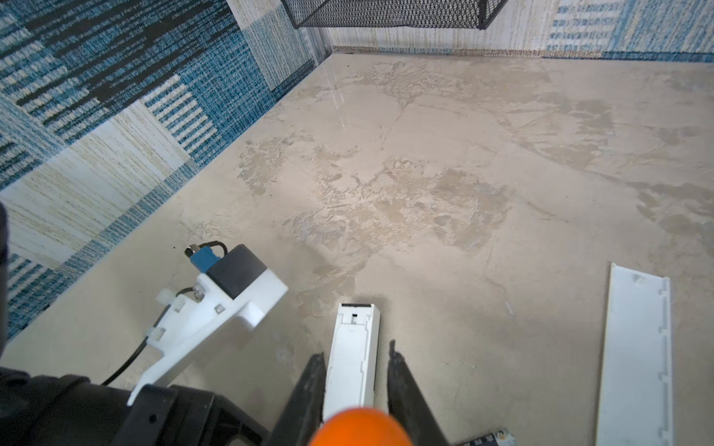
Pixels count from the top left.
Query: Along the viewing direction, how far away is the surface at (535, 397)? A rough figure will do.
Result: Approx. 160 mm
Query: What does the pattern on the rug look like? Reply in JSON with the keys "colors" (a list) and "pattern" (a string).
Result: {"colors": ["blue", "white", "beige", "black"], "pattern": "patchwork of striped blocks"}
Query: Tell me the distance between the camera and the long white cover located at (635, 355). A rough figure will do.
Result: Approx. 158 mm
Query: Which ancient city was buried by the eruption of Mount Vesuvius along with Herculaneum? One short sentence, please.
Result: Pompeii was buried by the eruption in 79 AD.
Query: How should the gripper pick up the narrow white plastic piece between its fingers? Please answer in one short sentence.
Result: Close the fingers gently on its two long sides and lift it straight up.
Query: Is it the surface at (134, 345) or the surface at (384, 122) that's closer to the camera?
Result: The surface at (134, 345)
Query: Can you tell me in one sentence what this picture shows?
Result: A robot gripper with black fingers reaches toward a narrow white plastic piece on a beige marbled surface, with another flat white piece to the right and a blue and white patterned rug around the surface.
